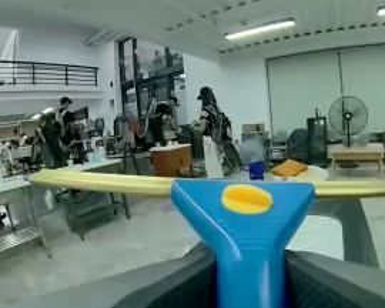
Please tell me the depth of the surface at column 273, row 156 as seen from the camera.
4.72 metres.
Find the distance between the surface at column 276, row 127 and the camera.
4.94 metres.
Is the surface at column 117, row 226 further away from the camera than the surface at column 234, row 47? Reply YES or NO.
NO.
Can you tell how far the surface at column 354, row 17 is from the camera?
2.86 metres.
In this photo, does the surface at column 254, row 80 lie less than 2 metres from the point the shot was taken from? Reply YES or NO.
NO.
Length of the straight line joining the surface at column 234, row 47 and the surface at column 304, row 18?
1.97 metres.
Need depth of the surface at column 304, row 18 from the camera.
3.23 metres.
